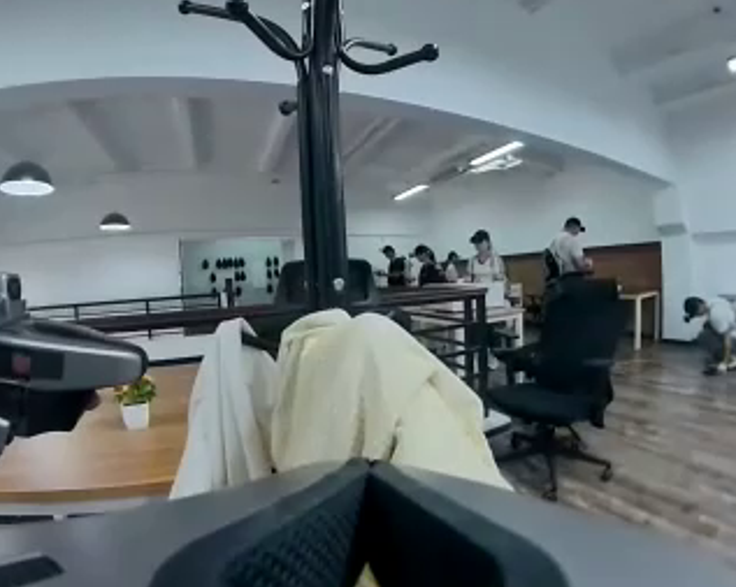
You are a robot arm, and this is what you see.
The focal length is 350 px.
Which object lies further away from the lens, the spot at pixel (189, 465) or the yellow garment located at (365, 383)?
The spot at pixel (189, 465)
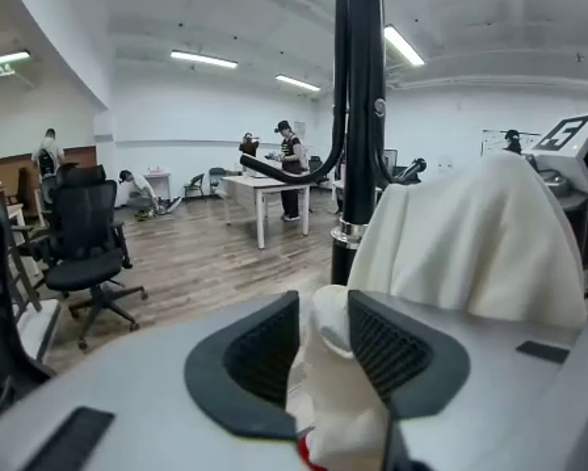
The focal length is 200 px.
Which object lies further away from the lens, the white desk located at (259, 189) or the walls located at (192, 113)?
The walls
